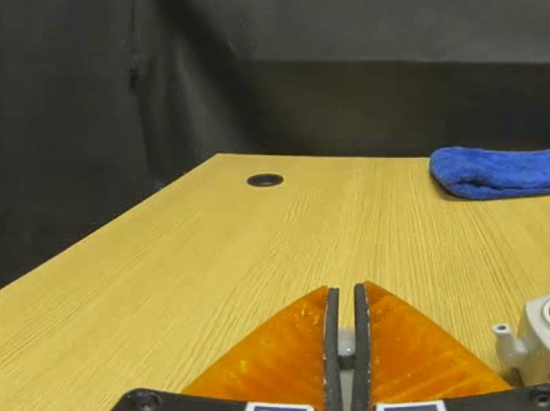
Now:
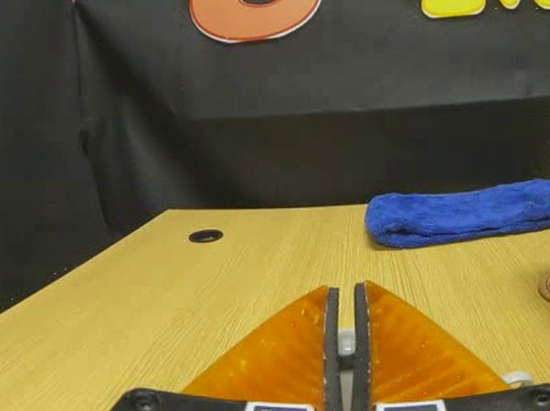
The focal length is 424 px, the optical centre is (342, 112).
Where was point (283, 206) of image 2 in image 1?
[339, 155]
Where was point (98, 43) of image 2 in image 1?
out of view
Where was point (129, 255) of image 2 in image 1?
[186, 196]
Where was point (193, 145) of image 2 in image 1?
[250, 89]
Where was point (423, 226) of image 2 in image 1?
[493, 178]
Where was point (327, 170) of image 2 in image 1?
[388, 121]
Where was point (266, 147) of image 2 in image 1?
[328, 95]
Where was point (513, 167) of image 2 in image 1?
out of view
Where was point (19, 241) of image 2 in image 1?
[55, 184]
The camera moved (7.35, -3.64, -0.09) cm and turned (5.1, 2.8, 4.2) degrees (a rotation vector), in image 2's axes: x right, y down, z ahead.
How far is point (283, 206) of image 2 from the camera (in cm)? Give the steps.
Match in image 1: (339, 155)
Lens distortion: too large to triangulate
Depth by eye ≈ 75.1 cm
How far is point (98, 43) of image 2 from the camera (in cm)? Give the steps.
Match in image 1: out of view, so can't triangulate
Depth by eye ≈ 77.9 cm
